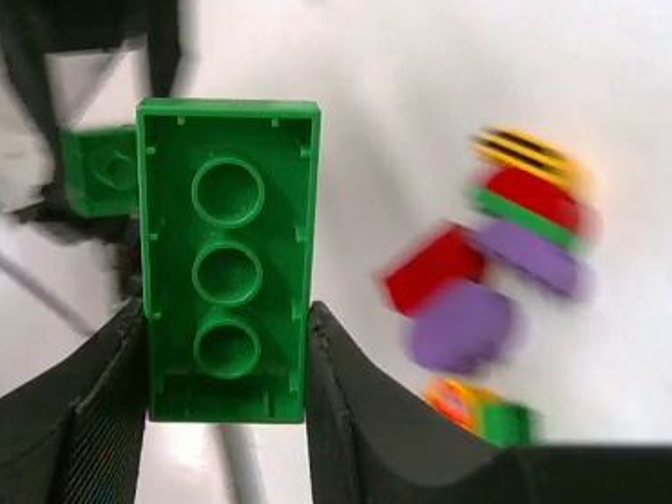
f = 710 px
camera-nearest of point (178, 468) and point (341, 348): point (341, 348)
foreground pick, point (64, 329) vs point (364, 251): point (364, 251)
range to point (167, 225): 5.0 in
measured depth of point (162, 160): 4.8 in
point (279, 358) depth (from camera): 5.5 in
